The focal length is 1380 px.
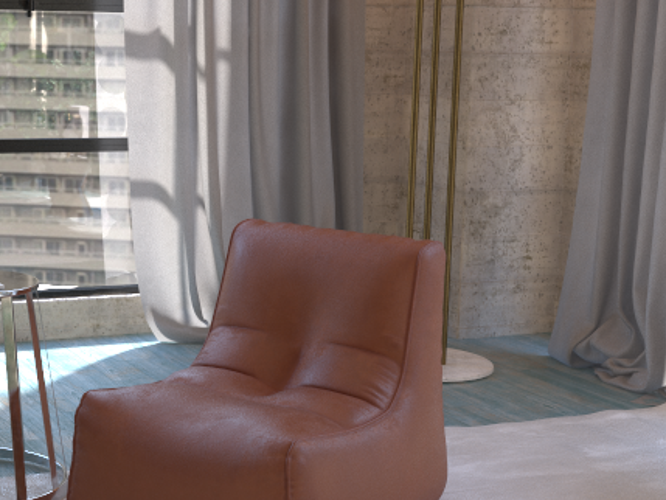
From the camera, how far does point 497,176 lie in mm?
6146

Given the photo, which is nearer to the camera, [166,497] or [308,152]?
[166,497]

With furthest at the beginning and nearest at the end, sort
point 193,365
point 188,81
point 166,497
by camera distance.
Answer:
1. point 188,81
2. point 193,365
3. point 166,497

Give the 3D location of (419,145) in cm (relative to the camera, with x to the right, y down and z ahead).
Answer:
(39, -48, 636)

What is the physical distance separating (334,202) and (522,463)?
1.94 meters

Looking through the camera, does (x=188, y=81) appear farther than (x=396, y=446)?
Yes

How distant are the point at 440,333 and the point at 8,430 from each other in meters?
1.52

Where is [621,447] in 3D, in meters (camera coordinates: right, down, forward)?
(0.92, 0.64, 4.64)

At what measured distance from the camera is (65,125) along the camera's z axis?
18.9 feet

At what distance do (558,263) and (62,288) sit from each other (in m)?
2.23

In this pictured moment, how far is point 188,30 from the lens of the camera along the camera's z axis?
579 centimetres

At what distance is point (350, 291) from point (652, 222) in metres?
1.99

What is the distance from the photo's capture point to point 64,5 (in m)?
5.66

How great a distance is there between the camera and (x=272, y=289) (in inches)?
157

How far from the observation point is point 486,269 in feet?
20.3

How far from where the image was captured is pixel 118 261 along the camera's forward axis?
5970 millimetres

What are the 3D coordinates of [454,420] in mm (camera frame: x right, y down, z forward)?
(413, 589, 4896)

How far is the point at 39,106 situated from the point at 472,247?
1978 millimetres

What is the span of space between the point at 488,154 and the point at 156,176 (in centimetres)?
145

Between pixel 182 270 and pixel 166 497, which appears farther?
pixel 182 270

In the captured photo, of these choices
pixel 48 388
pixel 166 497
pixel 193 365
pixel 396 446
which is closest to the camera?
pixel 166 497

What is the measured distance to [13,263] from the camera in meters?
5.73

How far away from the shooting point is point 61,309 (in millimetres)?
5798
